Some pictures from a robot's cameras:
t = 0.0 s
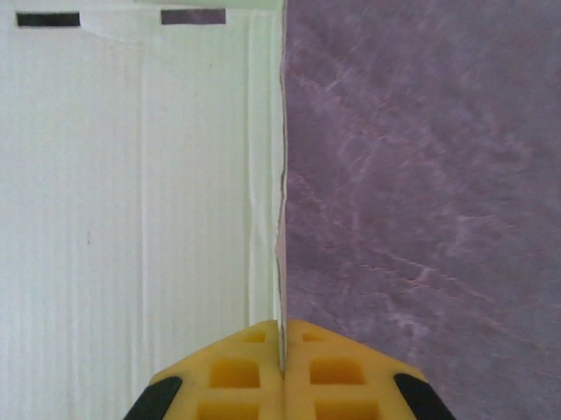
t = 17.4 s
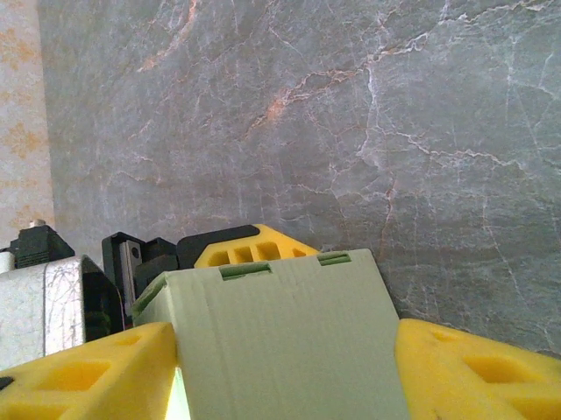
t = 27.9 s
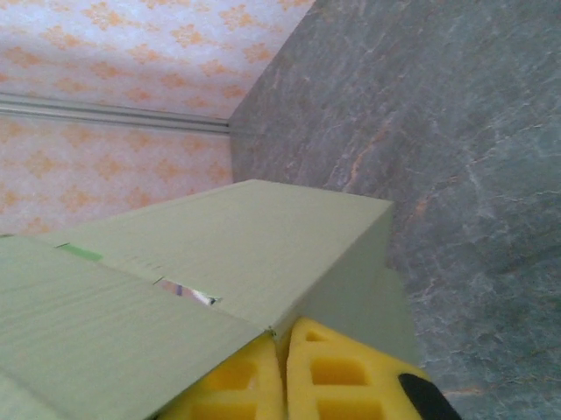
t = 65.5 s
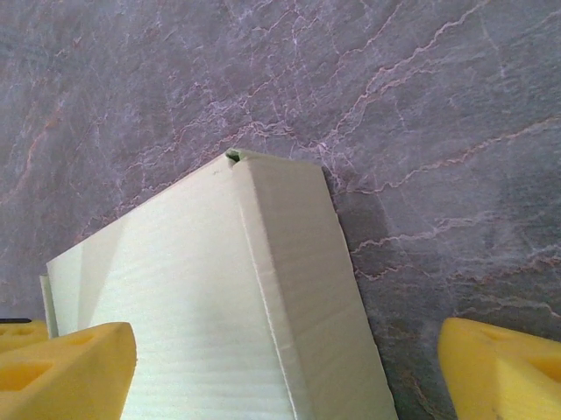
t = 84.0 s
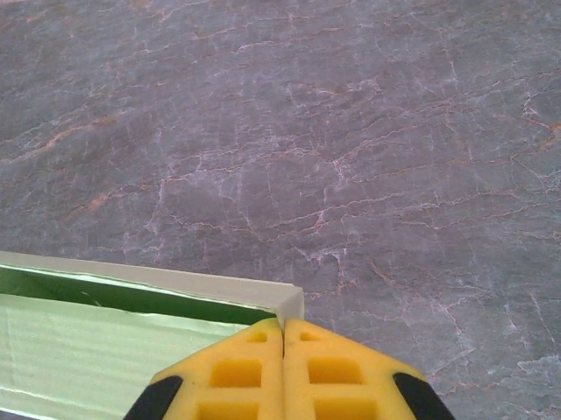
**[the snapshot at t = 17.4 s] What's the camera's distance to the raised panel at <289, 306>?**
around 11.4 cm

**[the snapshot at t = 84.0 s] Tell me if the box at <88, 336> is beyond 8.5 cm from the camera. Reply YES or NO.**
YES

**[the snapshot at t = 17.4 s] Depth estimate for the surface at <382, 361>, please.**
around 11.8 cm

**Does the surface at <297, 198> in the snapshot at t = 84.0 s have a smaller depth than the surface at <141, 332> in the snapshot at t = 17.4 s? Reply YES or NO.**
NO

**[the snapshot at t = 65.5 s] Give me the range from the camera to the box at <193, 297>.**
around 10.1 cm

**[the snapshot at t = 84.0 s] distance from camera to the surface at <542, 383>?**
around 17.1 cm

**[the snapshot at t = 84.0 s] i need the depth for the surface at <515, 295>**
around 19.2 cm

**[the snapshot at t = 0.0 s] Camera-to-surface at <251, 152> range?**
around 13.7 cm

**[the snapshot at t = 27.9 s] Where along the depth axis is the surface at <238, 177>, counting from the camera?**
around 81.1 cm

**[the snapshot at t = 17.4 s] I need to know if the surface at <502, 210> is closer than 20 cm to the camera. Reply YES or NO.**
YES

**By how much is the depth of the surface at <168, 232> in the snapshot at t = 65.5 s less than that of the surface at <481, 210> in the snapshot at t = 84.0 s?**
11.2 cm

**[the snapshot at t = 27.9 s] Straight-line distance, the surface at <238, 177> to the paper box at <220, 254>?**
around 70.6 cm

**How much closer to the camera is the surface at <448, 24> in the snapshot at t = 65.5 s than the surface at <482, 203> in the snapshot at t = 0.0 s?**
12.3 cm

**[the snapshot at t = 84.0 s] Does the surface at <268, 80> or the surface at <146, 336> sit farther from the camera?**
the surface at <268, 80>

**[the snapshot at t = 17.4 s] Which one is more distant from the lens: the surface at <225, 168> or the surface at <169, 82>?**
the surface at <169, 82>

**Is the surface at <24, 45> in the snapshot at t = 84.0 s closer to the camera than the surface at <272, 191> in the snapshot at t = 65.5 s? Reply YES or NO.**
NO

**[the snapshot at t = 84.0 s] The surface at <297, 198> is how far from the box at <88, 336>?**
around 15.9 cm

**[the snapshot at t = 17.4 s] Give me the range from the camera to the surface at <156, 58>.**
around 28.6 cm

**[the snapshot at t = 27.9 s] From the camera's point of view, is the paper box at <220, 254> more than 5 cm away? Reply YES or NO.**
YES

